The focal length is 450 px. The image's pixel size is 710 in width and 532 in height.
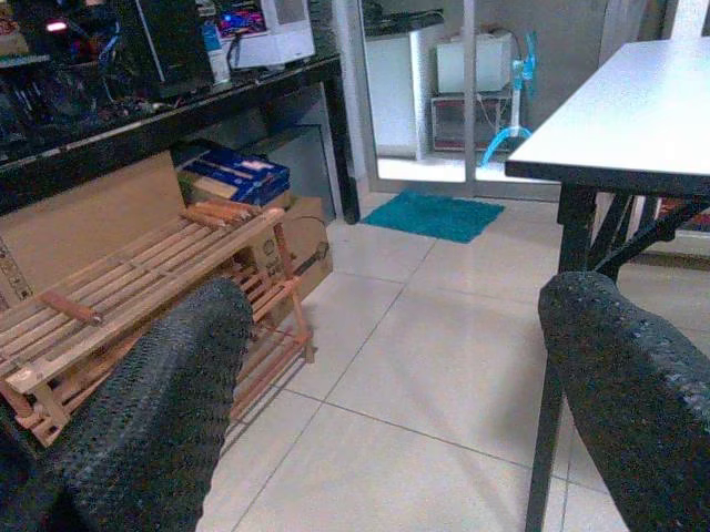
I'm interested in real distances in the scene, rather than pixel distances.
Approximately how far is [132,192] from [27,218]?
21.4cm

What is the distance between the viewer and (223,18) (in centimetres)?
139.1

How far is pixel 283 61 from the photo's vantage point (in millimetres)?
1306

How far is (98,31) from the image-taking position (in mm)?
1019

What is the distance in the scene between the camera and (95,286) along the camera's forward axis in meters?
0.816

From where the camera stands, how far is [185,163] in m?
1.217

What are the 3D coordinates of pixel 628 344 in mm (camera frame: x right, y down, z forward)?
(43, 13, 71)

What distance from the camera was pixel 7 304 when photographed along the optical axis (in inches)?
31.03

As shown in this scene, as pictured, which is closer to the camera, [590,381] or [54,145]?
[590,381]

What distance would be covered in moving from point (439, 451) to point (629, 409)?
0.937 m

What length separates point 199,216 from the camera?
976mm

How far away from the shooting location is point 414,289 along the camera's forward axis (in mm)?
1374

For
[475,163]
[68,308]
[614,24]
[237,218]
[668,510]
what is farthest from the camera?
[475,163]

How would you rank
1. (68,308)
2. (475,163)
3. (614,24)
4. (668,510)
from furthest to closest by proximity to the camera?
(475,163)
(614,24)
(68,308)
(668,510)

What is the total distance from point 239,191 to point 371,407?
62.4cm

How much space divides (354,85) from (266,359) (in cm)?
114.4

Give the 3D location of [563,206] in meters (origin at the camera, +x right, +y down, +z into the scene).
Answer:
(0.214, -0.060, 0.470)

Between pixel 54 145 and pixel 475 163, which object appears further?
pixel 475 163

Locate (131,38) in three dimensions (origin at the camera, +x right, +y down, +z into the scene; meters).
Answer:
(-0.472, -0.471, 0.931)

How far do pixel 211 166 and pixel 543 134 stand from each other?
935 millimetres

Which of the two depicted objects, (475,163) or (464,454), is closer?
(464,454)

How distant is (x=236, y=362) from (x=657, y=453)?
74 mm

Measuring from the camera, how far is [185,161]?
1.227 metres
